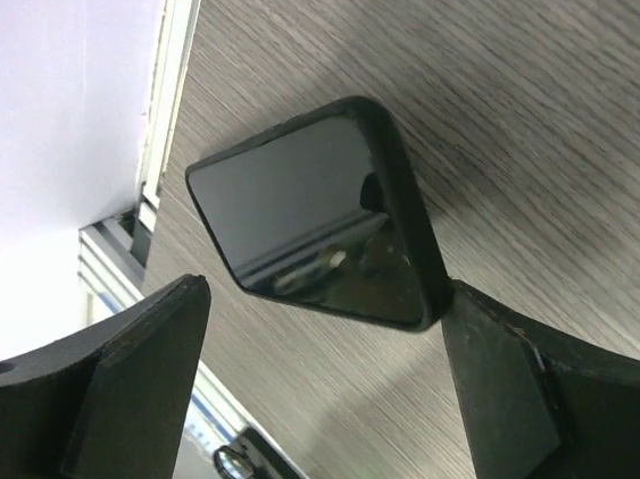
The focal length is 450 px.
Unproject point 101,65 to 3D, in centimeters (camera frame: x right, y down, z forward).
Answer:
(-13.0, -10.4, 26.7)

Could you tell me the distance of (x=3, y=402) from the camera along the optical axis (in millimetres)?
57

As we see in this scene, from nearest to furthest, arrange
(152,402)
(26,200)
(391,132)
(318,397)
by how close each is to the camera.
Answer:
(152,402), (391,132), (318,397), (26,200)

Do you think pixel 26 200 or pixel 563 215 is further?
pixel 26 200

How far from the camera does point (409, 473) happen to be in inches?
9.92

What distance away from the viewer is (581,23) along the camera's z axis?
0.112m

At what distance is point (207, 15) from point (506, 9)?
125 millimetres

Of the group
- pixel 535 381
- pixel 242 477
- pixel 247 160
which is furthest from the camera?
pixel 242 477

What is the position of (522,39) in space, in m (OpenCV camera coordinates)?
(0.057, -0.056, 0.121)

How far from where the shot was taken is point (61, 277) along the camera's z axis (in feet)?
1.367

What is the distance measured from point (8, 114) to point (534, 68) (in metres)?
0.265

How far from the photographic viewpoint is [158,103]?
0.961ft

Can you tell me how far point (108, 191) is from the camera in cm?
36.6

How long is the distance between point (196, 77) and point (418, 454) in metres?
0.224

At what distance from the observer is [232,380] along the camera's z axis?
0.338 metres

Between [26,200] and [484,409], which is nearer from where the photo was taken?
[484,409]

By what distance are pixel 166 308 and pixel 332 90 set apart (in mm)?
101

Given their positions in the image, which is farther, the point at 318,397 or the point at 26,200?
the point at 26,200

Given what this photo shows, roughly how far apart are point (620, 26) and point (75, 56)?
260mm

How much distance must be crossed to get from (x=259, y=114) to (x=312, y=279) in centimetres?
7.6

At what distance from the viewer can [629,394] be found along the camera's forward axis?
0.056 m

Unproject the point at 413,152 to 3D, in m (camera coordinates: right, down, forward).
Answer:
(0.033, -0.031, 0.159)

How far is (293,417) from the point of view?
0.305 meters
